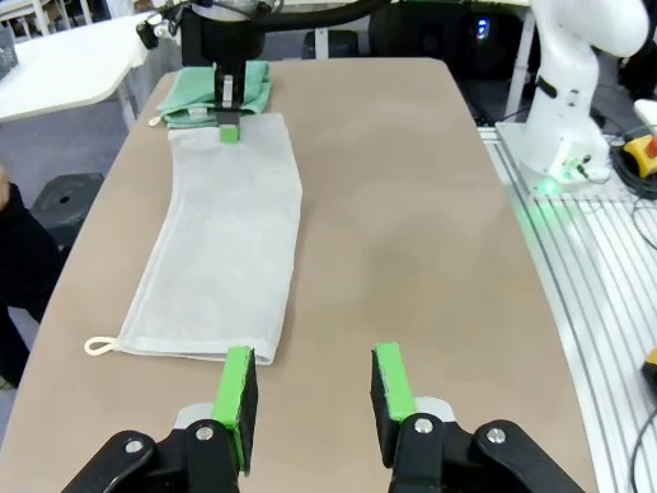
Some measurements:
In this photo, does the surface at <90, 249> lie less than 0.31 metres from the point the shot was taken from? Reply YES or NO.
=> NO
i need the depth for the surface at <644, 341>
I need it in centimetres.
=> Around 59.4 centimetres
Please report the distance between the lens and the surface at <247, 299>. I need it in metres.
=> Around 0.503 metres
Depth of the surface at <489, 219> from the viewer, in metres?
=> Around 0.578 metres
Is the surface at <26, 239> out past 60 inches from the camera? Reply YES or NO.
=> NO
